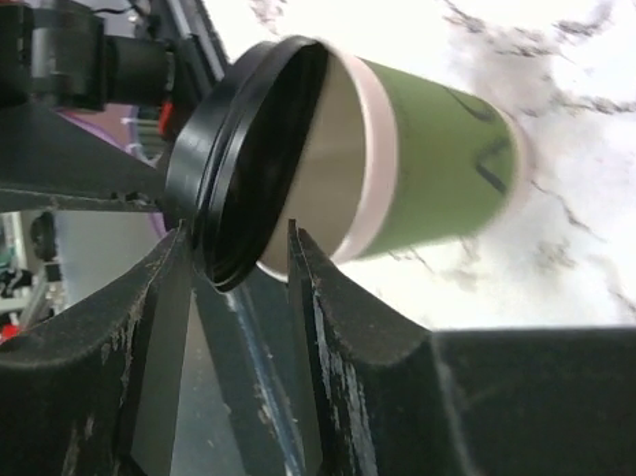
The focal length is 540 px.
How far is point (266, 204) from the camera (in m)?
0.159
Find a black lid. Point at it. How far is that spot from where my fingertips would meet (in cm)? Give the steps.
Where the fingertips would meet: at (238, 241), depth ~ 14.9 cm
Black lid: at (234, 160), depth ~ 14.3 cm
Forward = object depth - fingertip depth = 14.3 - 14.9 = -0.6 cm
Right of the fingertips ~ -0.1 cm
Down from the fingertips ~ -2.2 cm
Distance = sqrt(forward**2 + right**2 + down**2) = sqrt((-0.6)**2 + (-0.1)**2 + (-2.2)**2) = 2.3 cm
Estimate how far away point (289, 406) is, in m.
0.373
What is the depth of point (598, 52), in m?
0.210
